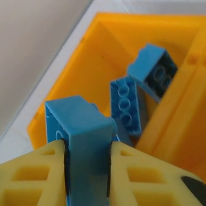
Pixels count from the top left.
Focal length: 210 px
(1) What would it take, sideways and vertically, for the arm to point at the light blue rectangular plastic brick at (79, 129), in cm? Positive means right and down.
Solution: (-0.3, -2.0)
